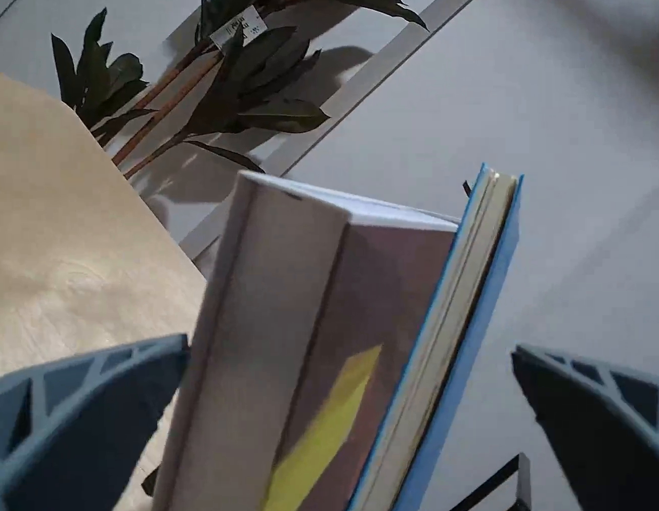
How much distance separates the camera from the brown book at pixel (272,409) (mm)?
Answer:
107
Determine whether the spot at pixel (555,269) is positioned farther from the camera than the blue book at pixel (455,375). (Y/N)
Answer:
Y
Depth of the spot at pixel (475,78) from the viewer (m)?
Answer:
1.413
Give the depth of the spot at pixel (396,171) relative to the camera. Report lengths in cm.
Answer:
145.3
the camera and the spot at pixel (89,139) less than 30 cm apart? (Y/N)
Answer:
N
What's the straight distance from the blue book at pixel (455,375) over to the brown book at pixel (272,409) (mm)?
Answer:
109
